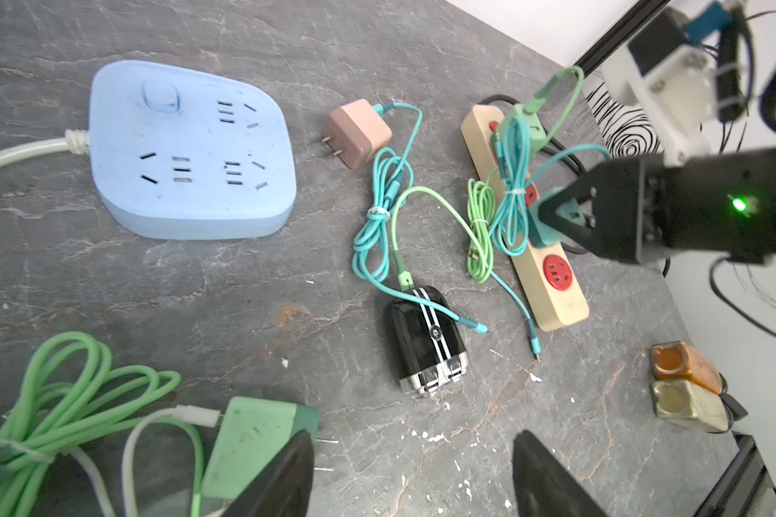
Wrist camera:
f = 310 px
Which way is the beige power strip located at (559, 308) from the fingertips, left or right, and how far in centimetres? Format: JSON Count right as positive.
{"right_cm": 14.2}
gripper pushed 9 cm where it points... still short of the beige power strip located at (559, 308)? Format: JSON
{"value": true}
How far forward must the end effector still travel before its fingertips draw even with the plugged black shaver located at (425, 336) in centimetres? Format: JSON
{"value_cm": 10.7}
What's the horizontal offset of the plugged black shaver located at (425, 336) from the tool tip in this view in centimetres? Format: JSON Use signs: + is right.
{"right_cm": 0.7}
